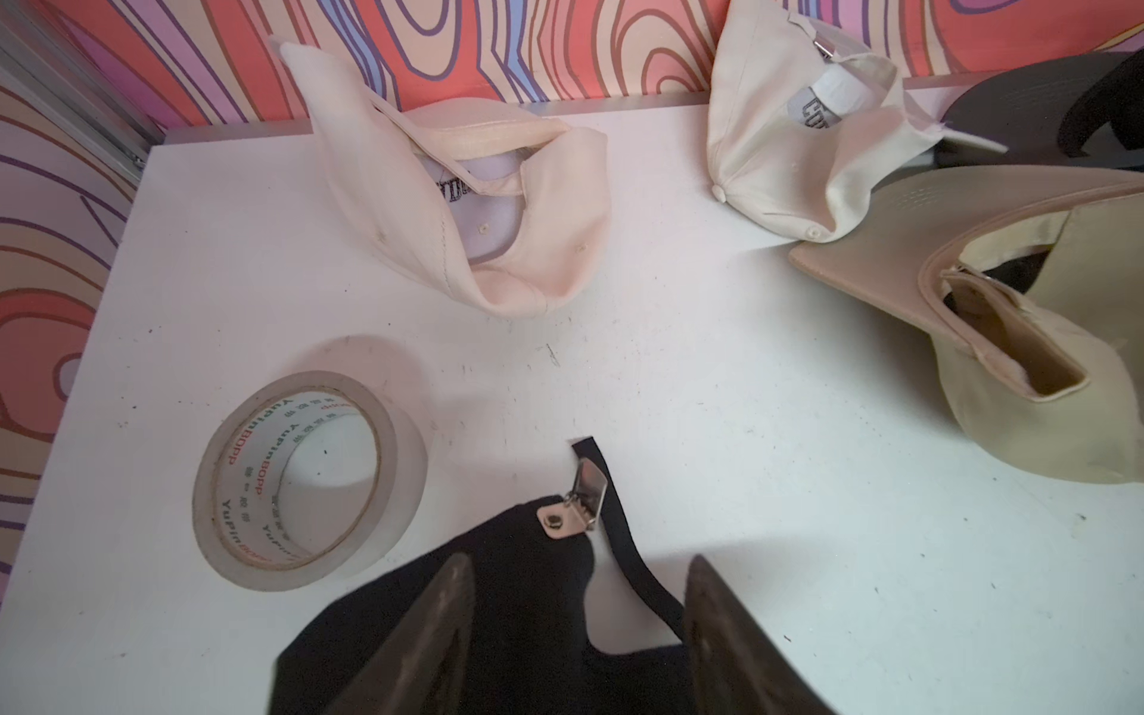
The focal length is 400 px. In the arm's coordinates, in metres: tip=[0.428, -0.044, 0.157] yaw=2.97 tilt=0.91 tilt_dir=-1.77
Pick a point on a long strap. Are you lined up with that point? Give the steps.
Long strap: at (649, 589)
Where the gripper would land if lowered straight down: (565, 562)
Gap right in the image: about 0.046 m
Gap up in the image: about -0.012 m
Image right, in the arm's axes = (cos(yaw), sin(yaw)) = (cos(2.97), sin(2.97)) = (-0.985, 0.171)
Image up, in the arm's axes = (-sin(yaw), cos(yaw)) = (-0.171, -0.985)
Move = gap right * image right + gap up * image up = 0.046 * (-0.985, 0.171) + (-0.012) * (-0.171, -0.985) = (-0.043, 0.020) m
Target = tip + move = (0.428, -0.044) + (-0.043, 0.020) = (0.385, -0.024) m
Length of the move = sqrt((-0.043)^2 + 0.020^2) = 0.047 m
Lined up (within 0.02 m)? 0.047 >= 0.02, so no
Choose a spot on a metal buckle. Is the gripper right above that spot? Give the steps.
Metal buckle: at (569, 517)
Where the gripper would land if lowered straight down: (565, 562)
Gap right in the image: about 0.002 m
Gap up in the image: about 0.022 m
Image right, in the arm's axes = (cos(yaw), sin(yaw)) = (cos(2.97), sin(2.97)) = (-0.985, 0.171)
Image up, in the arm's axes = (-sin(yaw), cos(yaw)) = (-0.171, -0.985)
Move = gap right * image right + gap up * image up = 0.002 * (-0.985, 0.171) + 0.022 * (-0.171, -0.985) = (-0.006, -0.021) m
Target = tip + move = (0.428, -0.044) + (-0.006, -0.021) = (0.422, -0.065) m
Length of the move = sqrt((-0.006)^2 + (-0.021)^2) = 0.022 m
Lined up (within 0.02 m)? 0.022 >= 0.02, so no
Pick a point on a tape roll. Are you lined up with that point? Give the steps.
Tape roll: at (311, 413)
Where the gripper would land if lowered straight down: (565, 562)
Gap right in the image: about -0.147 m
Gap up in the image: about 0.073 m
Image right, in the arm's axes = (cos(yaw), sin(yaw)) = (cos(2.97), sin(2.97)) = (-0.985, 0.171)
Image up, in the arm's axes = (-sin(yaw), cos(yaw)) = (-0.171, -0.985)
Move = gap right * image right + gap up * image up = -0.147 * (-0.985, 0.171) + 0.073 * (-0.171, -0.985) = (0.132, -0.097) m
Target = tip + move = (0.428, -0.044) + (0.132, -0.097) = (0.560, -0.141) m
Length of the move = sqrt(0.132^2 + (-0.097)^2) = 0.164 m
Lined up (within 0.02 m)? 0.164 >= 0.02, so no
